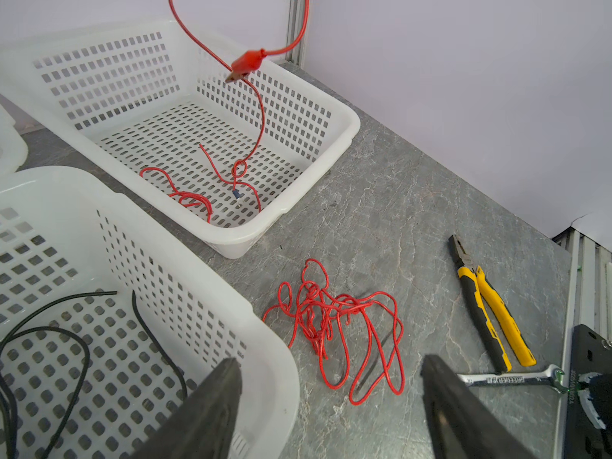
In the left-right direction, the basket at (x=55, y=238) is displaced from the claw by 23 cm to the left.
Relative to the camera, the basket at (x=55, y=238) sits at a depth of 22 cm.
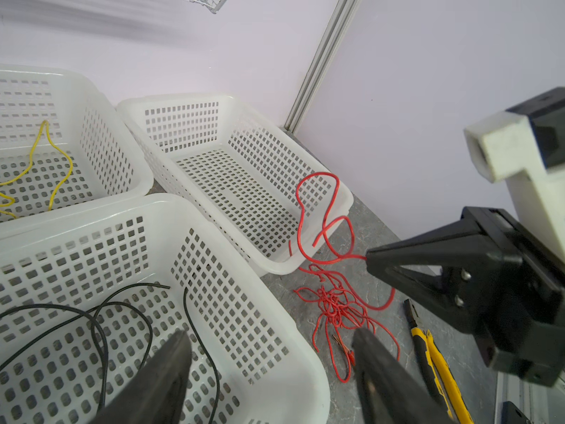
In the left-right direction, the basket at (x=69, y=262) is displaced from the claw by 19 cm to the left.
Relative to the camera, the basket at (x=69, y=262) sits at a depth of 22 cm.
